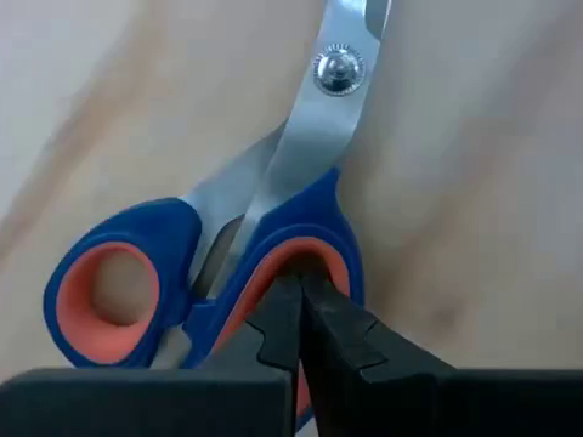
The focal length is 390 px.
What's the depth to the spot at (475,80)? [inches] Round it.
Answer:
4 inches
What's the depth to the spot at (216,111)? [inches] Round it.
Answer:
4 inches
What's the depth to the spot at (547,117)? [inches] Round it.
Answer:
4 inches
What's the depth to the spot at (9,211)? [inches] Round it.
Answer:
5 inches
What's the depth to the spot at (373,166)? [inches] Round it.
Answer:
4 inches
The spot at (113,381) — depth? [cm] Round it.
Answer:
3 centimeters
